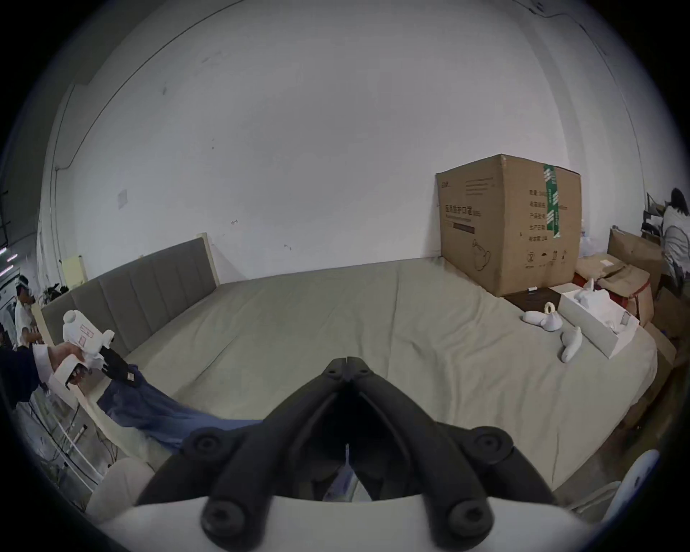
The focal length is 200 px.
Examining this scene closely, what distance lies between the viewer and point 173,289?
33.46 inches

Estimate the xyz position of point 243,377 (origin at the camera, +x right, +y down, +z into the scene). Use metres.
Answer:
(-0.254, 0.251, 0.429)

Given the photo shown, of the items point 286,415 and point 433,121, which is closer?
point 286,415

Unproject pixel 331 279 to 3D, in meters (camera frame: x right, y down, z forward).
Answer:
(-0.066, 0.013, 1.036)

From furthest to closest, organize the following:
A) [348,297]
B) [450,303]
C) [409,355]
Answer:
[348,297] > [450,303] > [409,355]

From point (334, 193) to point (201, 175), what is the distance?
3.096 feet

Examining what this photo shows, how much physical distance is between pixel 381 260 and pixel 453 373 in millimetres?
904

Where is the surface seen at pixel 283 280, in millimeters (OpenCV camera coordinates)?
(-346, 25, 1115)

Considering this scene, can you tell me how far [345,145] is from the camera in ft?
3.256

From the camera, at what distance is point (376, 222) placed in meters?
1.138

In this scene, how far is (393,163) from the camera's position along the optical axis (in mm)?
1015

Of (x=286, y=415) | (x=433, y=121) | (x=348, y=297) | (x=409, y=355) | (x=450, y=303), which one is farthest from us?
(x=433, y=121)

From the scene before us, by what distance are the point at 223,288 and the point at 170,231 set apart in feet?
2.315

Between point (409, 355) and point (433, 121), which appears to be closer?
point (409, 355)

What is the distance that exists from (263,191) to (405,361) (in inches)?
45.71

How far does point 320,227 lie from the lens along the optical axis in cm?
116.2

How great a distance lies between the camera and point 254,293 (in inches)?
39.24

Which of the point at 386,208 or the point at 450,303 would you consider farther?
the point at 386,208

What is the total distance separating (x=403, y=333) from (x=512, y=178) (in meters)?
0.614

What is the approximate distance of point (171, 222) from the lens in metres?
1.157

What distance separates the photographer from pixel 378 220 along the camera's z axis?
44.61 inches

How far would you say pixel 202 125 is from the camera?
3.042ft

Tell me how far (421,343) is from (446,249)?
788 mm
